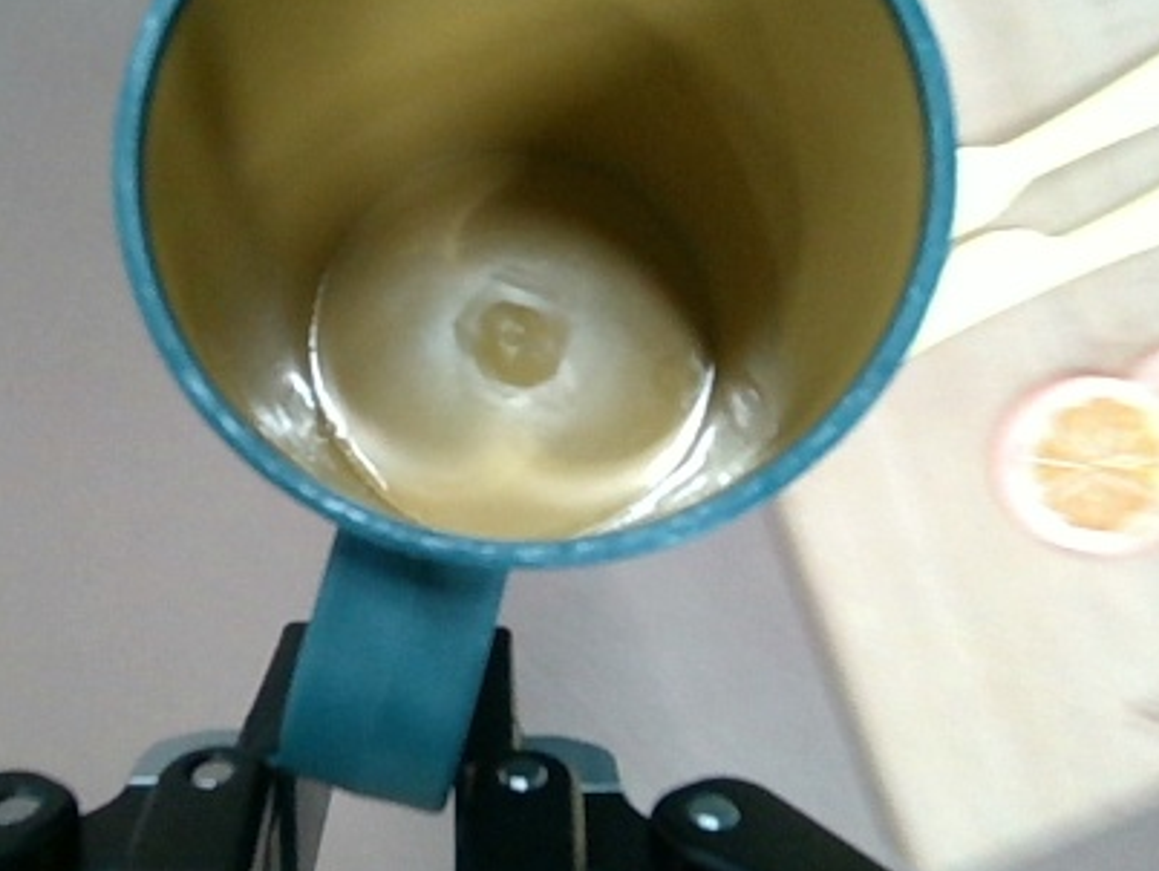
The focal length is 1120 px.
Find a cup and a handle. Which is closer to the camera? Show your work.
Cup: pixel (534, 128), depth ≈ 18.5 cm
Handle: pixel (402, 633), depth ≈ 12.8 cm
Comparison: 12.8 < 18.5
Closer to the camera: handle
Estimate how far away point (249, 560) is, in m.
0.357
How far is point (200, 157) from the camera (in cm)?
12.5
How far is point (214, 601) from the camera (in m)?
0.356
